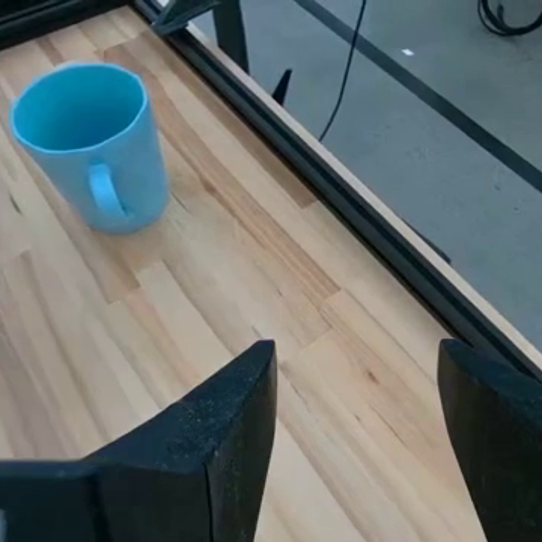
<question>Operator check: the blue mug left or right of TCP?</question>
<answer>Left.</answer>
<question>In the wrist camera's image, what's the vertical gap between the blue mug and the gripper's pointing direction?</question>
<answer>Up: 3.4 centimetres.</answer>
